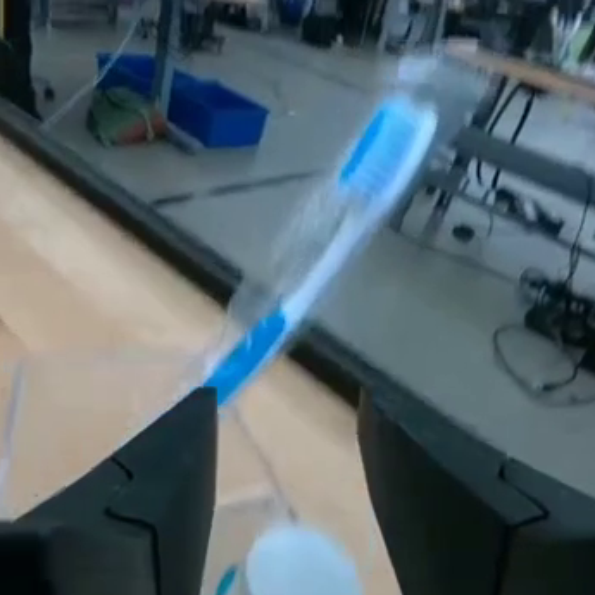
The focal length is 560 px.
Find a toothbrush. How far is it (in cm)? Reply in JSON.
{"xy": [390, 154], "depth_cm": 13.9}
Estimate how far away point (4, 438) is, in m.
0.23
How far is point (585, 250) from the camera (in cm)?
224.2
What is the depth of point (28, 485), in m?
0.21
